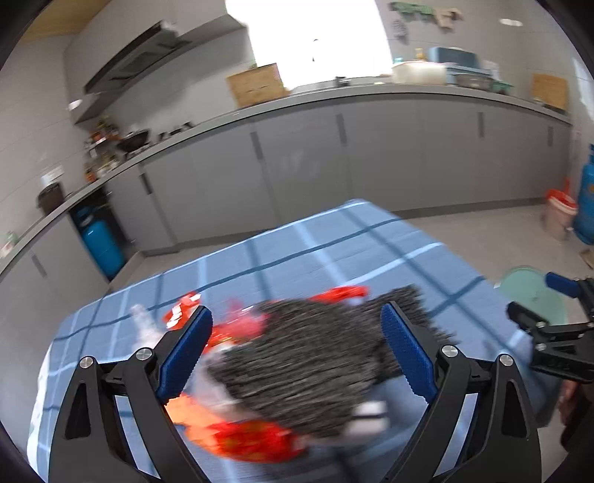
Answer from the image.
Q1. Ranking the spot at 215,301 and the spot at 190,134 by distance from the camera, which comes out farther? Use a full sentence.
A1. Of the spot at 215,301 and the spot at 190,134, the one sitting further away is the spot at 190,134.

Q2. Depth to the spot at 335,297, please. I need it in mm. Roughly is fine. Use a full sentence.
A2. The z-distance from the camera to the spot at 335,297 is 263 millimeters.

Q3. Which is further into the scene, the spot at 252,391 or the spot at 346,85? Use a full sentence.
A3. Of the spot at 252,391 and the spot at 346,85, the one farther from the camera is the spot at 346,85.

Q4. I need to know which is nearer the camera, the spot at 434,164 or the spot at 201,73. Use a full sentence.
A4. Of the spot at 434,164 and the spot at 201,73, the one in front from the camera's view is the spot at 434,164.

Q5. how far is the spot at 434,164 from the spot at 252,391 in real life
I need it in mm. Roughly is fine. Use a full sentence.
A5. The spot at 252,391 and the spot at 434,164 are 1301 millimeters apart.

